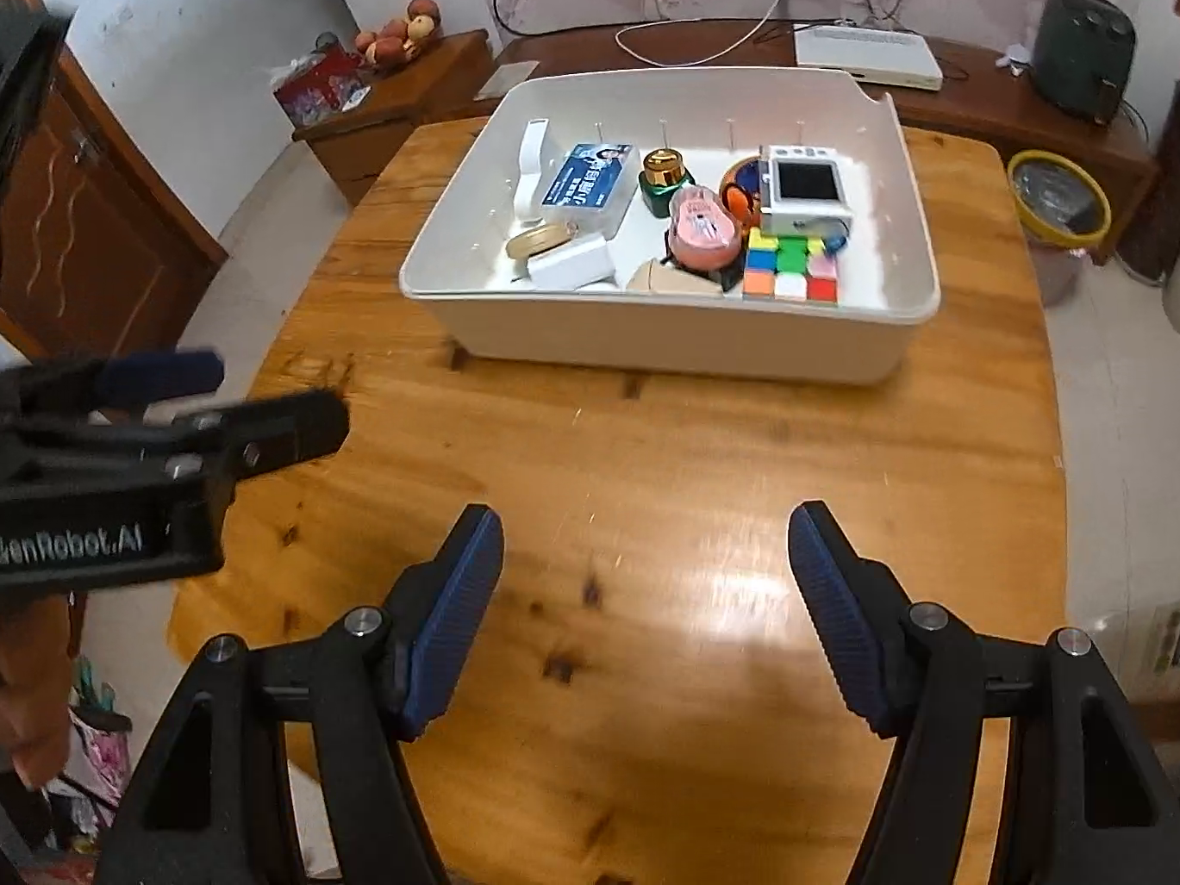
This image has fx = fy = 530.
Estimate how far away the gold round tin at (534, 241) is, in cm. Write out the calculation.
Physical size ≈ 5.3 cm
Edges: (506, 253), (574, 226)
Size in the image = √((574 - 506)² + (253 - 226)²) = 73 px
Depth = focal length × physical size / size in the image = 530 × 5.3 / 73 = 38.5 cm
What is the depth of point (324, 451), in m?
0.118
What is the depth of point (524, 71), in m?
1.183
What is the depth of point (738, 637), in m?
0.249
